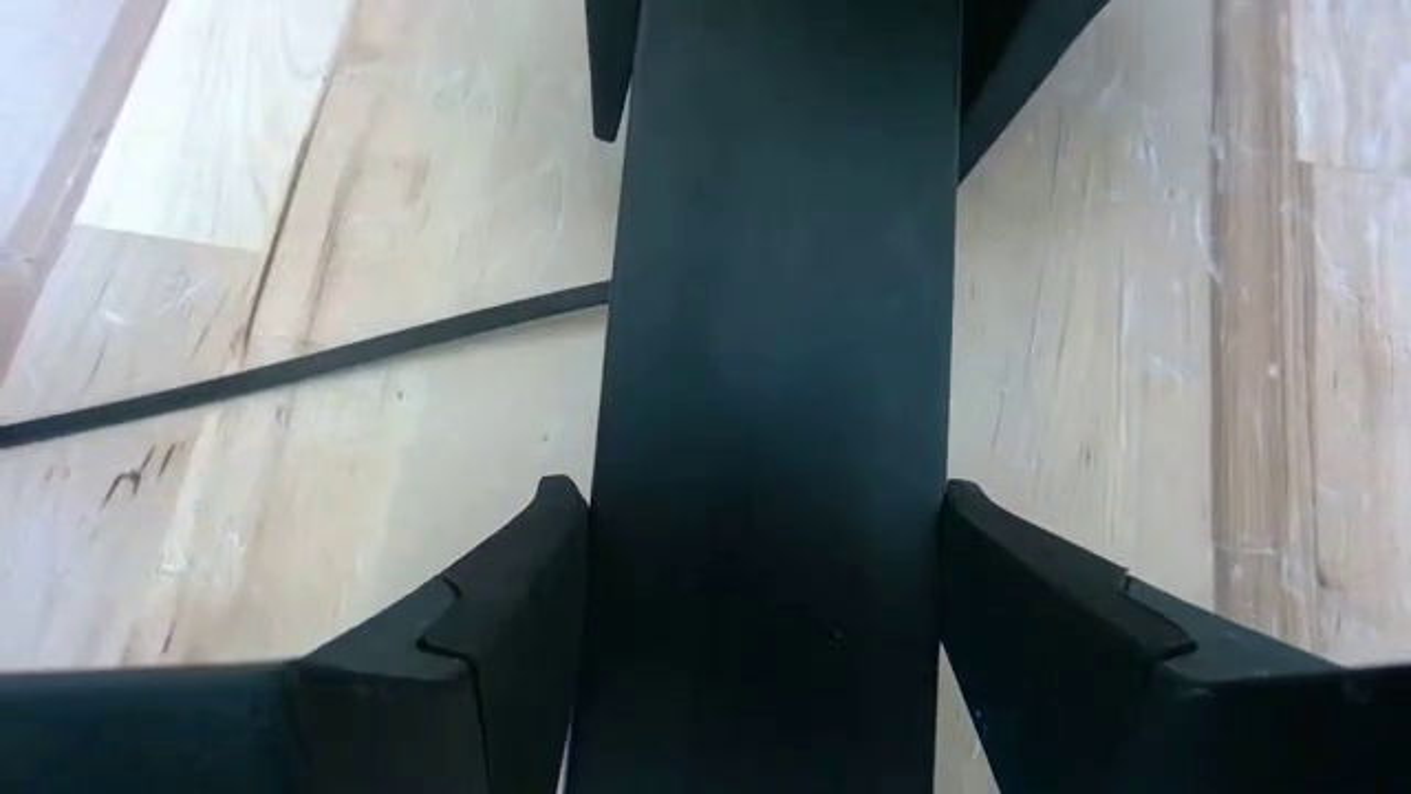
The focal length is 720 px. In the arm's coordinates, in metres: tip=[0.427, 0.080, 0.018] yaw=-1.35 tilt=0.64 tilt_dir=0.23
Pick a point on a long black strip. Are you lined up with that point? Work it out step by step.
Long black strip: pixel (541, 307)
Where the gripper would land if lowered straight down: (774, 521)
Gap right in the picture ≈ -0.045 m
Gap up in the picture ≈ 0.047 m
Picture right, in the arm's axes = (cos(yaw), sin(yaw)) = (cos(-1.35), sin(-1.35)) = (0.219, -0.976)
Picture up, in the arm's axes = (-sin(yaw), cos(yaw)) = (0.976, 0.219)
Move = gap right × picture right + gap up × picture up = -0.045 × (0.219, -0.976) + 0.047 × (0.976, 0.219) = (0.036, 0.054) m
Goal = tip + move = (0.427, 0.080) + (0.036, 0.054) = (0.463, 0.134) m
Distance to move = √(0.036² + 0.054²) = 0.065 m
Lined up (within 0.02 m)? 0.065 ≥ 0.02, so no
